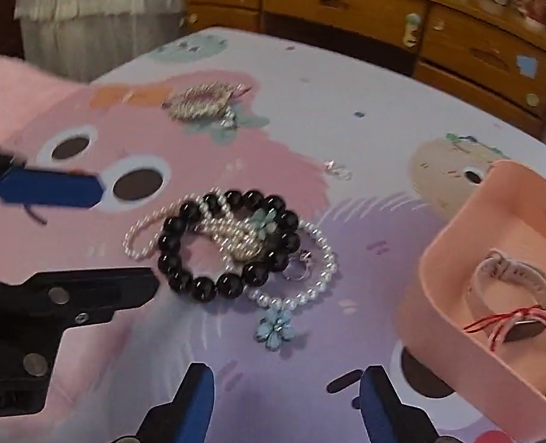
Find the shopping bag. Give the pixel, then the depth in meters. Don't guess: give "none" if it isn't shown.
none

